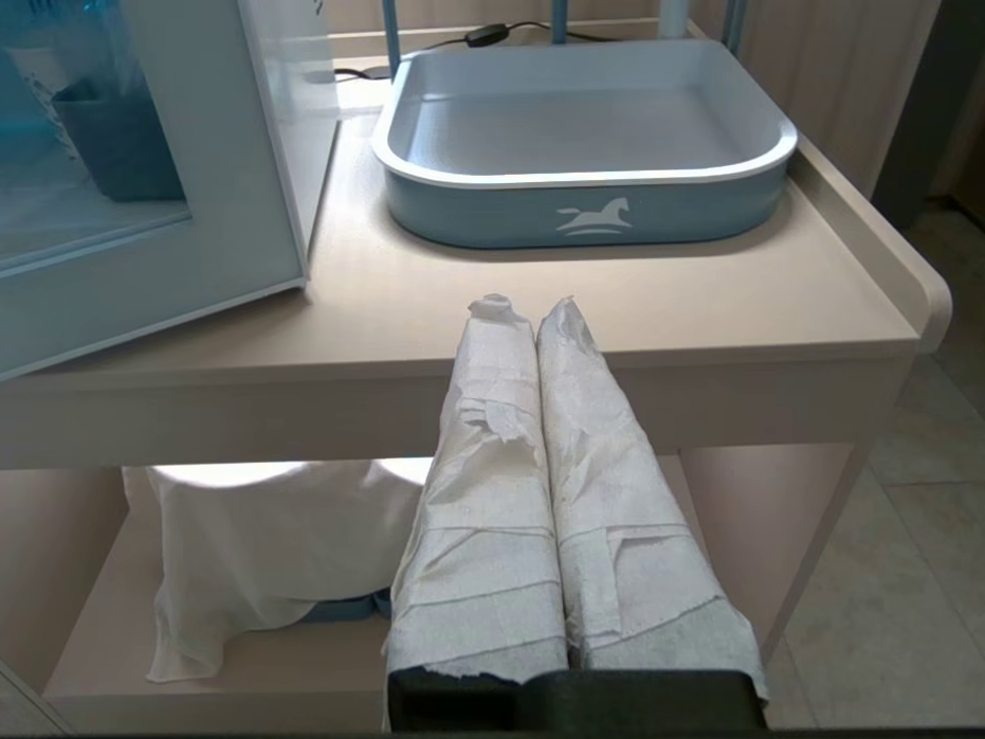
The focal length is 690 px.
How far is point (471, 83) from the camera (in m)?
0.787
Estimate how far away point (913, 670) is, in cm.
119.9
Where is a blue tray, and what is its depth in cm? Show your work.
Location: (587, 206)
Edges: (373, 155), (797, 134)
Apparent size = sqrt((797 - 373)^2 + (155 - 134)^2) = 425 px
True size ≈ 34.0 cm
Depth = focal length * true size / apparent size = 690 * 34.0 / 425 = 55.2 cm
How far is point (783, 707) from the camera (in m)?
1.148
